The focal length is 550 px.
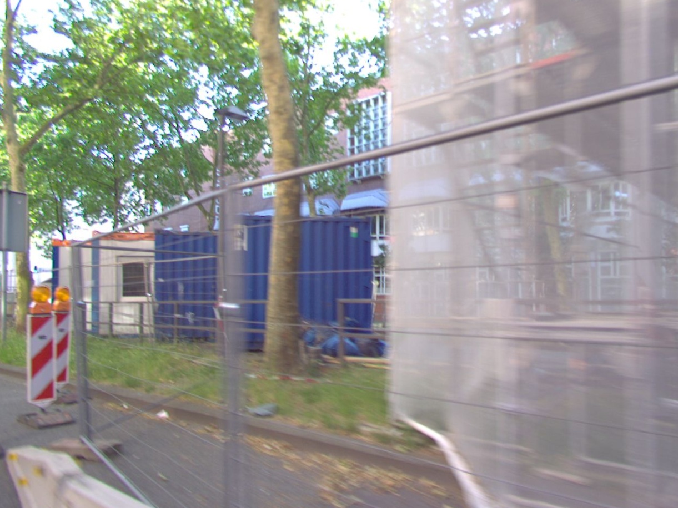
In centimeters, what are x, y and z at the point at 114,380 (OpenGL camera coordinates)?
(-379, -209, -965)

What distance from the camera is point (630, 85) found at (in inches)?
44.1

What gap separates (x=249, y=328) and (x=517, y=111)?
385 inches

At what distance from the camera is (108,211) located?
141 feet

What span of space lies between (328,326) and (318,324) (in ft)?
0.79

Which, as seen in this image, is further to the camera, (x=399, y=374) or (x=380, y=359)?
(x=380, y=359)

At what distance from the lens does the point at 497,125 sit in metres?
1.38

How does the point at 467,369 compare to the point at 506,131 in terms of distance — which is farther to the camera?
the point at 467,369

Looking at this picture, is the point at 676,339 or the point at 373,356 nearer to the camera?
the point at 676,339

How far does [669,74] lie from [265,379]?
8631 millimetres

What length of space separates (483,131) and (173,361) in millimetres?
9685

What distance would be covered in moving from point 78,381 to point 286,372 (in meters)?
4.19

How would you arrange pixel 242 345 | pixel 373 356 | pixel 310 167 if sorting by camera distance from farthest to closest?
pixel 242 345
pixel 373 356
pixel 310 167

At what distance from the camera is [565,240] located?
9.48ft

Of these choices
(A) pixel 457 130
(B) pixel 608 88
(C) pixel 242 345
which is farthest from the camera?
(C) pixel 242 345

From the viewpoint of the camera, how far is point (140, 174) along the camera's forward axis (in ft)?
123

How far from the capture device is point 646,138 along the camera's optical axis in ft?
8.70

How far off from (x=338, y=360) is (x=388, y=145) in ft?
22.6

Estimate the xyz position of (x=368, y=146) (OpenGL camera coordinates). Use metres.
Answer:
(0.09, 0.33, -1.75)

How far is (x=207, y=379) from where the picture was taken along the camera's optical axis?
9.33 meters

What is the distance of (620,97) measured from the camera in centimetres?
125

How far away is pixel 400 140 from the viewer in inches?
59.8

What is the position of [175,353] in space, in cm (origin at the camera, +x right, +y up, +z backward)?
(-321, -193, -1119)
